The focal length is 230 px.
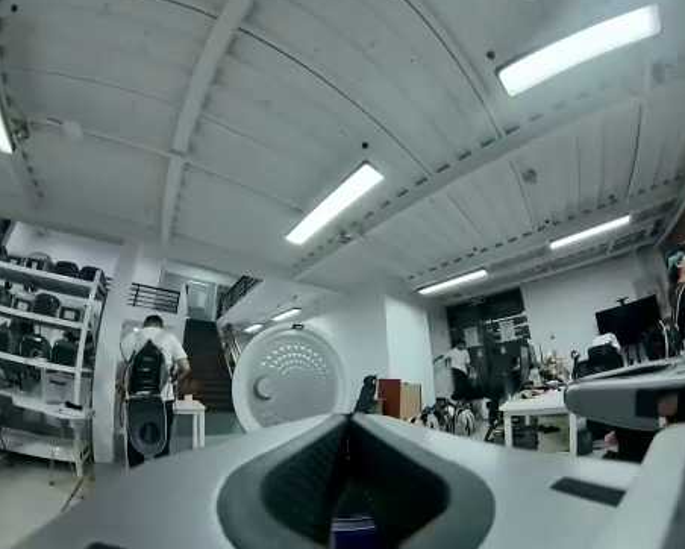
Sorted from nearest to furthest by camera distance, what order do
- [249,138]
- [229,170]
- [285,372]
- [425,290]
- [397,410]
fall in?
1. [285,372]
2. [249,138]
3. [229,170]
4. [397,410]
5. [425,290]

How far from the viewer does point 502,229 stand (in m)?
2.90

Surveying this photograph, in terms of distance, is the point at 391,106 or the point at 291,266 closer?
the point at 391,106

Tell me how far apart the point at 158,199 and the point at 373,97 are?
94.71 inches

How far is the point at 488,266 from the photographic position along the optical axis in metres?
3.90

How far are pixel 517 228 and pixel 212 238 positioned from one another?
4290 mm

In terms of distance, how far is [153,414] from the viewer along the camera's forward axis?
49.17 inches

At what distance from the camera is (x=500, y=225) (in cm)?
280.5

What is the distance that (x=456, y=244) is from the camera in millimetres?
3291

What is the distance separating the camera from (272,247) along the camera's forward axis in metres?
3.25

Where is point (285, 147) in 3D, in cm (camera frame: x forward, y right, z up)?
(182.8, -47.7, 108.6)

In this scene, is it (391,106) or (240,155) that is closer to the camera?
(391,106)

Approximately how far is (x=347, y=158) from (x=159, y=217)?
2.36 meters

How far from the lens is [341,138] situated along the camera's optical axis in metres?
1.78

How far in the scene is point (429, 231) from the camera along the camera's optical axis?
2.99 m

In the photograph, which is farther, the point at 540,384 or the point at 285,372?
the point at 540,384

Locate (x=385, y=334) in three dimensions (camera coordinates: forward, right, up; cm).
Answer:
(359.0, 70.7, -96.8)

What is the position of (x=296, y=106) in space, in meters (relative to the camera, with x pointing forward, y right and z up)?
(1.506, -0.335, 1.242)

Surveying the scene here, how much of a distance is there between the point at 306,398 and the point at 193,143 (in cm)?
220.5

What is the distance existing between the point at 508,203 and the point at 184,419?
5.09 meters

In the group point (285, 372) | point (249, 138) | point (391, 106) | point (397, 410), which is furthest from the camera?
point (397, 410)

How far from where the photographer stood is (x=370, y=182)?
1692 millimetres

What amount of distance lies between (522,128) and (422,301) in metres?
3.63
